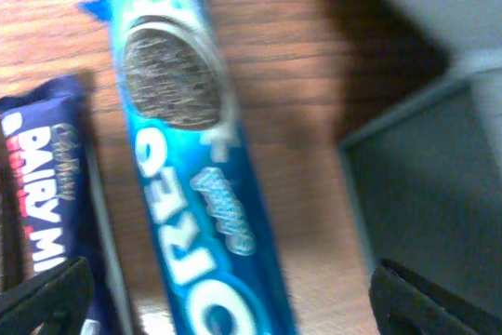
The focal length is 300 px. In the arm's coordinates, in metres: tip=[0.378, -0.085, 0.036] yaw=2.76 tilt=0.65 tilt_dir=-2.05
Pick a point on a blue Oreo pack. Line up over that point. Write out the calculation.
Blue Oreo pack: pixel (206, 213)
Spot straight below the gripper: (224, 271)
Offset right in the picture ≈ -0.007 m
Offset up in the picture ≈ 0.020 m
Picture right, in the arm's axes = (cos(yaw), sin(yaw)) = (cos(2.76), sin(2.76)) = (-0.928, 0.372)
Picture up, in the arm's axes = (-sin(yaw), cos(yaw)) = (-0.372, -0.928)
Move = offset right × picture right + offset up × picture up = -0.007 × (-0.928, 0.372) + 0.020 × (-0.372, -0.928) = (-0.001, -0.021) m
Goal = tip + move = (0.378, -0.085) + (-0.001, -0.021) = (0.377, -0.106) m
Distance to move = √((-0.001)² + (-0.021)²) = 0.021 m
Lined up already (within 0.02 m)? 0.021 ≥ 0.02, so no
